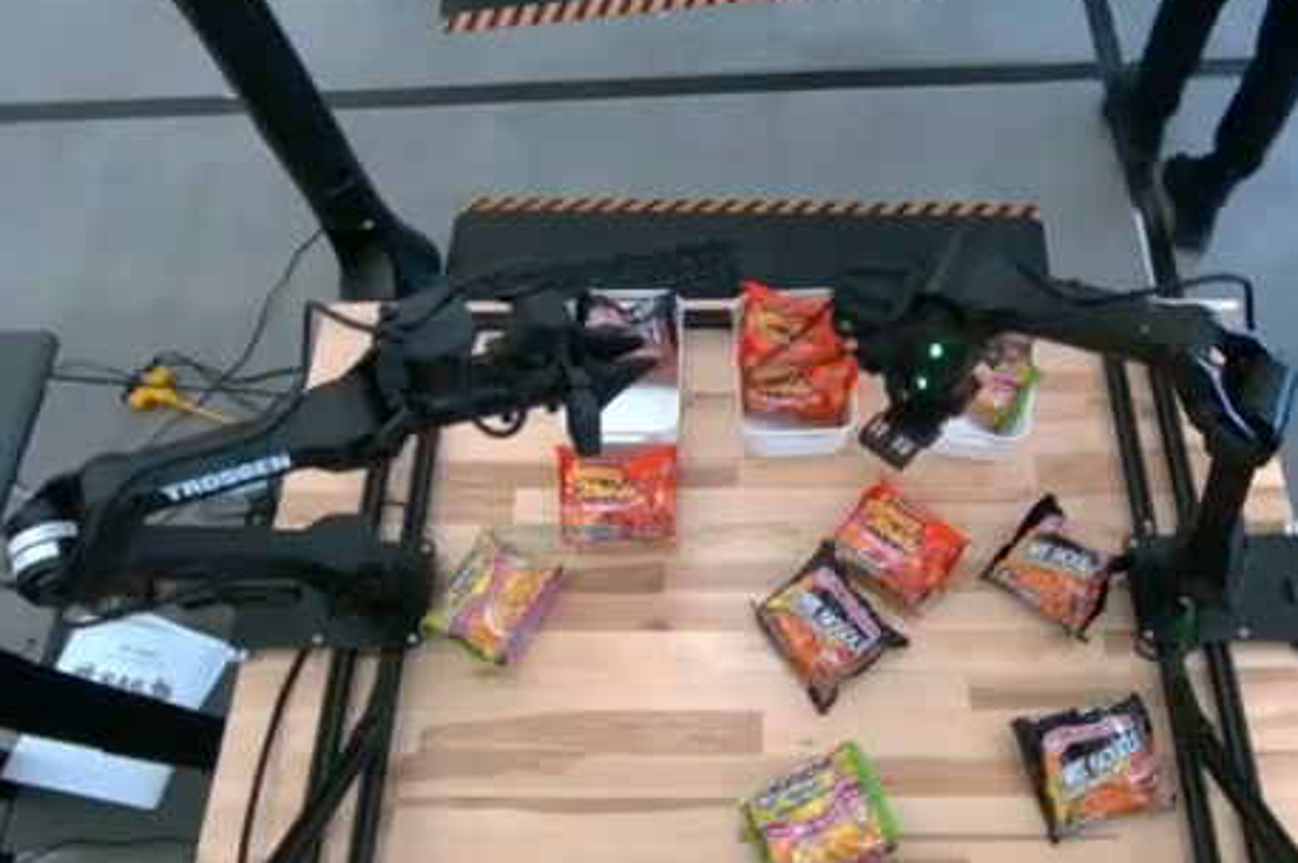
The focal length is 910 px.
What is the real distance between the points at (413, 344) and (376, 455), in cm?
11.5
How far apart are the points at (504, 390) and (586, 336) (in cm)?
9.7
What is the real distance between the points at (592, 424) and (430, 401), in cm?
13.7
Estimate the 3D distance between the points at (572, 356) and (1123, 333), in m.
0.478
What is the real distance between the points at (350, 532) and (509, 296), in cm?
32.4
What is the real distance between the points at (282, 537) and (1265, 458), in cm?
87.0
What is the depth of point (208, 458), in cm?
69.4
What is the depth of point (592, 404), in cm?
75.5
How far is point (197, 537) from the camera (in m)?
0.790
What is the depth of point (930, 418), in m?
0.893
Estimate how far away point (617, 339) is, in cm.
84.4
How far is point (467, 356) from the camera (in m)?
0.722
